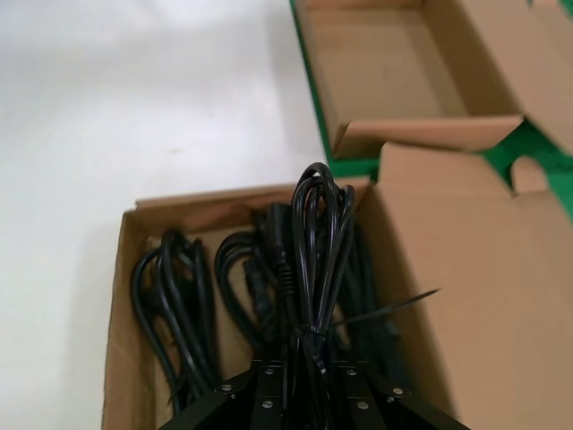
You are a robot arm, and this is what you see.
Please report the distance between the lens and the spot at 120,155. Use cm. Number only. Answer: 31.9
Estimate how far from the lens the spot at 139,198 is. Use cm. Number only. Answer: 30.2
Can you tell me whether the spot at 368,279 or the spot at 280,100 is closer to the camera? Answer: spot at 368,279
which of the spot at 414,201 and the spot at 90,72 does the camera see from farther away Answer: spot at 90,72
